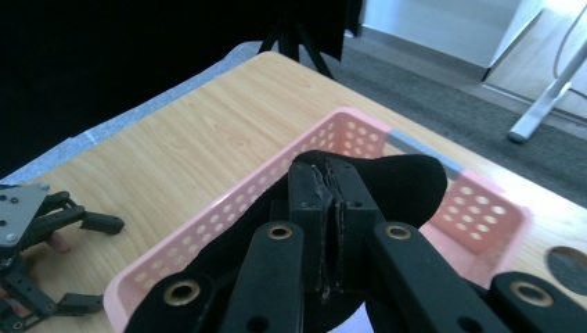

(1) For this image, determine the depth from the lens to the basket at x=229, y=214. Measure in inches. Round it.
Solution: 11 inches
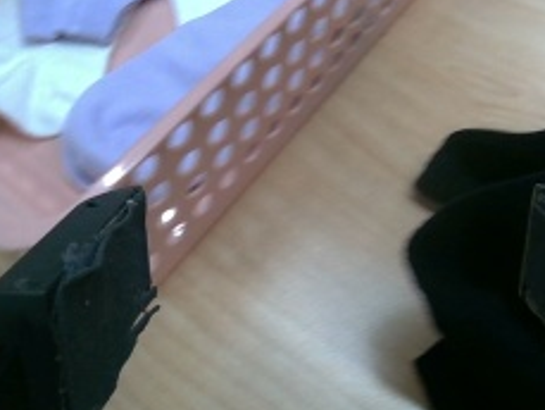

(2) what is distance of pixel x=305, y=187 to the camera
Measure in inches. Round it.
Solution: 9 inches
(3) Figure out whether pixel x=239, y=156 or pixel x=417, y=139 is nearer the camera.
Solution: Pixel x=239, y=156
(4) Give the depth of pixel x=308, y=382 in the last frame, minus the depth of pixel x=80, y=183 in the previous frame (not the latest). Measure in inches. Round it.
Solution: -8 inches
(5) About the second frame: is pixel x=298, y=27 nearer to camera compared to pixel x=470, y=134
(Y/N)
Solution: Y
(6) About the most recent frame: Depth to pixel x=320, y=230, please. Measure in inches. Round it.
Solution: 9 inches
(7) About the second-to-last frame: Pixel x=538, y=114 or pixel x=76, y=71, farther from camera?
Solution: Pixel x=538, y=114
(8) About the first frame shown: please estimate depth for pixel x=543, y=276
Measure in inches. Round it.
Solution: 12 inches
